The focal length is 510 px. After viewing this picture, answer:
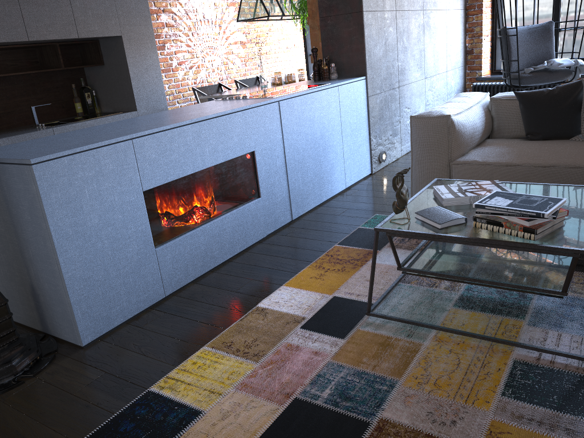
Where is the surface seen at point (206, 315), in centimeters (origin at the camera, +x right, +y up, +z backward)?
(-40, -44, -236)

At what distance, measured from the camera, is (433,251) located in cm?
229

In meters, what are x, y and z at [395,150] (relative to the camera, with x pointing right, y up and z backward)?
(0.99, 0.68, -4.84)

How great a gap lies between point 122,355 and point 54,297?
15.6 inches

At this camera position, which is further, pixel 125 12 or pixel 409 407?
pixel 125 12

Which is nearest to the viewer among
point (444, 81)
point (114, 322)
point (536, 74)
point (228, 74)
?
point (114, 322)

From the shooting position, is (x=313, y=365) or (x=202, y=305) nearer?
(x=313, y=365)

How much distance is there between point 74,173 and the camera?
2.08 meters

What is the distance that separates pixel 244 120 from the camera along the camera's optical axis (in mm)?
2949

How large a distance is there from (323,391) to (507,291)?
1.03m

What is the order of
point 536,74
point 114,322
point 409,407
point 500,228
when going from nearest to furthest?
point 409,407 < point 500,228 < point 114,322 < point 536,74

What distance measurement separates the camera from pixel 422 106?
533cm

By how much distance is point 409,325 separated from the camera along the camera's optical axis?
2071 mm

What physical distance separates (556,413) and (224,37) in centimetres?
665

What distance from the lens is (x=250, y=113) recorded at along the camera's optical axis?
2.99m

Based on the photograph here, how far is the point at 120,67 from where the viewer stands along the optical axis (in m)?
5.03

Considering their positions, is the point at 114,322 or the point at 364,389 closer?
the point at 364,389

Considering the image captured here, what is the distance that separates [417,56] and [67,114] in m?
3.63

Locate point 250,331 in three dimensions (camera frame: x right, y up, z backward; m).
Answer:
(-0.18, -0.47, -2.17)

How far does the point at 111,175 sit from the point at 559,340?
75.9 inches

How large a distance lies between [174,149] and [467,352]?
1.63 meters

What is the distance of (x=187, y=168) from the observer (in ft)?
8.56

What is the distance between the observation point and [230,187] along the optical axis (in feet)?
9.62
